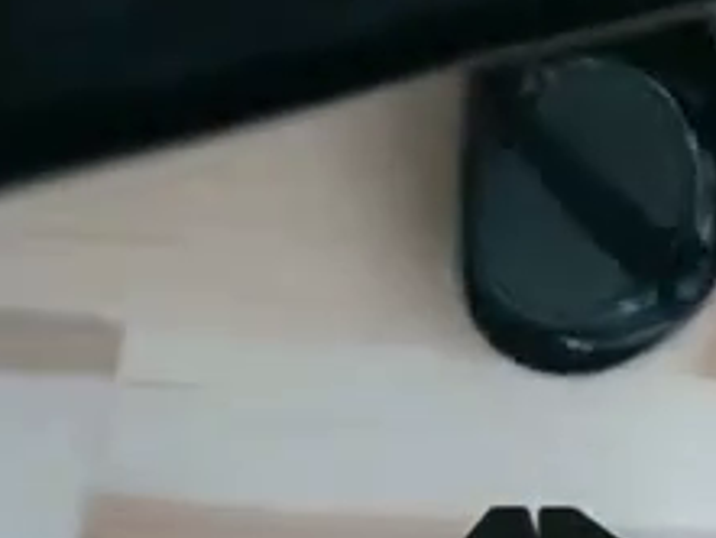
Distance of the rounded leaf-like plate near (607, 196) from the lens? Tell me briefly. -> Along the camera's viewing axis, the rounded leaf-like plate near (607, 196) is 149 millimeters out.
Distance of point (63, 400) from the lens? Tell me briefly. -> Along the camera's viewing axis, point (63, 400) is 146 millimeters out.
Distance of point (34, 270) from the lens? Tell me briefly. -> Along the camera's viewing axis, point (34, 270) is 137 millimeters out.
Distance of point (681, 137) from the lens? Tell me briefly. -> Along the camera's viewing axis, point (681, 137) is 148 millimeters out.
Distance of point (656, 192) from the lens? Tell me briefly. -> Along the camera's viewing axis, point (656, 192) is 151 millimeters out.
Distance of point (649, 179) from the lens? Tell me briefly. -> Along the camera's viewing axis, point (649, 179) is 150 millimeters out.
